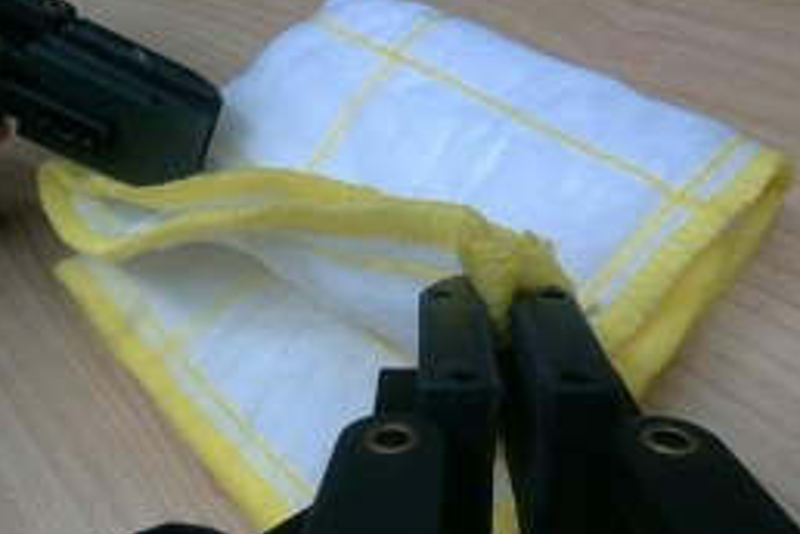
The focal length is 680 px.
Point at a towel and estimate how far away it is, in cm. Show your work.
Location: (432, 156)
Edges: (151, 393), (646, 96)
Span in pixels = √((646 − 151)² + (393 − 96)²) = 577 px
True span ≈ 12.9 cm
Distance = focal length × true span / span in pixels = 680 × 12.9 / 577 = 15.2 cm
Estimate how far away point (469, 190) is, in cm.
15.1
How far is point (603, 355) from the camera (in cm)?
7.9
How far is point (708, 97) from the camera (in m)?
0.199
